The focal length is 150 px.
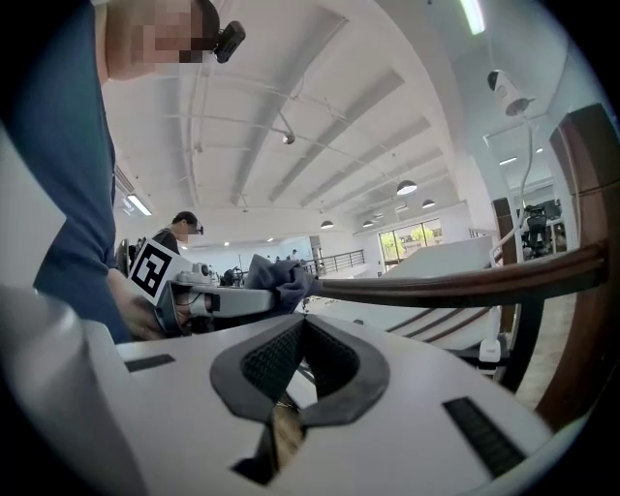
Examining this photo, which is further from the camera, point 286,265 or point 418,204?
point 418,204

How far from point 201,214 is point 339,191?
4985mm

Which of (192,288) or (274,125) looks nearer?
(192,288)

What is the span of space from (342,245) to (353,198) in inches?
77.40

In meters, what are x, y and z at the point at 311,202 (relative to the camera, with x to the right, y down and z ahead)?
(0.092, -1.611, 5.477)

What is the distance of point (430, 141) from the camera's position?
2.772 meters

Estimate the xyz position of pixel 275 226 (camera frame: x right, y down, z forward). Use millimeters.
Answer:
(-1255, -710, 5405)

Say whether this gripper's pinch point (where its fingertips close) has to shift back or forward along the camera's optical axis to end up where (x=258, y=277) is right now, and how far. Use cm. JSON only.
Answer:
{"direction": "forward", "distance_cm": 7.8}

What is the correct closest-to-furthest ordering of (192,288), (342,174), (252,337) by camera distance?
(252,337), (192,288), (342,174)

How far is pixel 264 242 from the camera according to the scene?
17.938 feet

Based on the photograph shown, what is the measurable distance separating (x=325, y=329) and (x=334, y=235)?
19.767 ft

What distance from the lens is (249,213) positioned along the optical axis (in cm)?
509.2

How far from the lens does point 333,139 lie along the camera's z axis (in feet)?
9.082

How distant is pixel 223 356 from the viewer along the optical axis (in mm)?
49

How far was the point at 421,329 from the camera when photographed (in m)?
1.489

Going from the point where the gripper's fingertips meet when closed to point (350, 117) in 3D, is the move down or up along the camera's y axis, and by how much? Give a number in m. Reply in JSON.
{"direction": "up", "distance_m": 2.613}

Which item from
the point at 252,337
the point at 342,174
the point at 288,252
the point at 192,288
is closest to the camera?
the point at 252,337

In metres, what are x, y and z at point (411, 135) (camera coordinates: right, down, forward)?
(2.451, -2.640, 2.601)

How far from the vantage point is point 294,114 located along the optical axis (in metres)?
2.183

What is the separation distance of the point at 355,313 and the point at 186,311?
2614 millimetres

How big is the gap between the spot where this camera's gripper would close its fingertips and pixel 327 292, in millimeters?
507

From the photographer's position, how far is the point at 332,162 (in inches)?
147.83

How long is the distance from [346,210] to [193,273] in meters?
6.355

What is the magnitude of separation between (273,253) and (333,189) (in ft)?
10.590

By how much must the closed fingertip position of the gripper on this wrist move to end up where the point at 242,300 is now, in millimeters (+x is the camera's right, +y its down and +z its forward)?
(-70, 12, 49)

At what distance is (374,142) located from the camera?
3.097 metres

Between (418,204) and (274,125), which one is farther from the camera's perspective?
(418,204)
